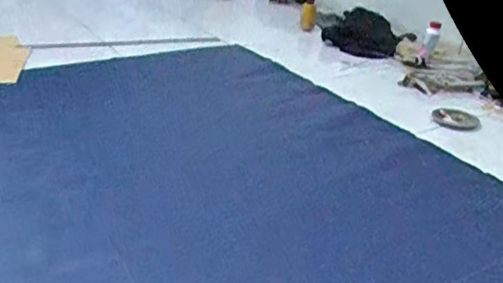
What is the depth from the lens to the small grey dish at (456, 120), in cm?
135.0
